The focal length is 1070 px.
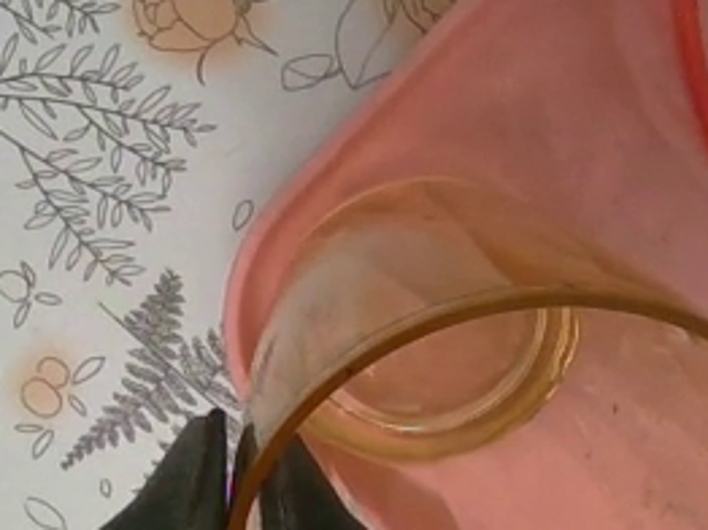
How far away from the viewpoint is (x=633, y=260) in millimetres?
202

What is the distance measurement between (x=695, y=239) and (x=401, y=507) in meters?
0.07

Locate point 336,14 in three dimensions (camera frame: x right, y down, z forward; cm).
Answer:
(-0.4, -4.6, 19.7)

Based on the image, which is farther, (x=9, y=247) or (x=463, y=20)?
(x=9, y=247)

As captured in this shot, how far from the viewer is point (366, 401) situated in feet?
0.66

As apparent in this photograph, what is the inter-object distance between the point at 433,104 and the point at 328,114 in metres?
0.02

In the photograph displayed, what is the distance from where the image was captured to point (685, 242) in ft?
0.66

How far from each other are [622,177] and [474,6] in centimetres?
4.2

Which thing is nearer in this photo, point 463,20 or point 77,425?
point 463,20

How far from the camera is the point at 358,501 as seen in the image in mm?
109

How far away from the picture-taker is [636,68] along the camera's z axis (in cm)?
19.5

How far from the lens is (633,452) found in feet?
0.67

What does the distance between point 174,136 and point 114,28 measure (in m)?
0.02

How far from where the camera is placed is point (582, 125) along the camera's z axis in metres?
0.20

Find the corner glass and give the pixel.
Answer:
(549, 477)

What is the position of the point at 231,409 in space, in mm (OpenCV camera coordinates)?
(-25, 29, 215)

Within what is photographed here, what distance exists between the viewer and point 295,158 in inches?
8.00
